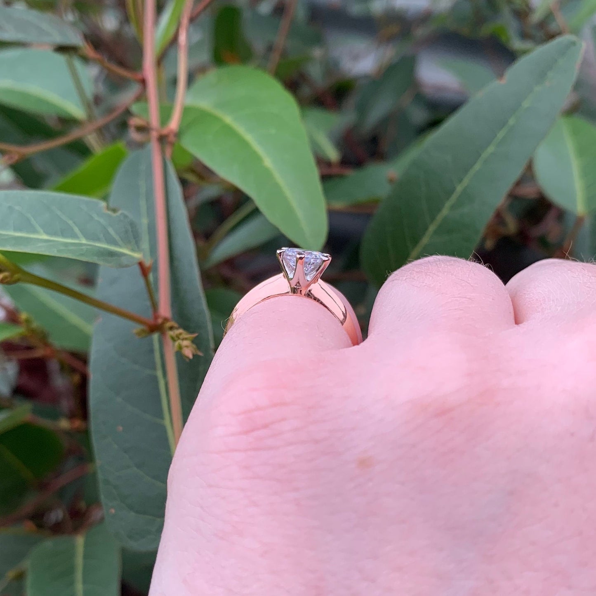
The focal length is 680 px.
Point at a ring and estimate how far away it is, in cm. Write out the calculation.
Location: (302, 286)
Edge pixels: (262, 281), (353, 310)
Size in pixels = sqrt((353 - 262)**2 + (310 - 281)**2) = 96 px
Physical size ~ 1.4 cm
Depth = focal length * physical size / size in pixels = 680 * 1.4 / 96 = 9.9 cm
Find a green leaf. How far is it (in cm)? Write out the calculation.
Location: (143, 365)
Edge pixels: (128, 547), (149, 151)
Size in pixels = sqrt((149 - 128)**2 + (547 - 151)**2) = 397 px
Physical size ~ 6.9 cm
Depth = focal length * physical size / size in pixels = 680 * 6.9 / 397 = 11.8 cm
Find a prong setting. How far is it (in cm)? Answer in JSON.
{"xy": [302, 267], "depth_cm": 9.9}
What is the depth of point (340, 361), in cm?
8.4
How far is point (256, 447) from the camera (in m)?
0.08
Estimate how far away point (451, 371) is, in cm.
8.2
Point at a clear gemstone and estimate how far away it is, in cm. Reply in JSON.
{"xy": [309, 262], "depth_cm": 9.9}
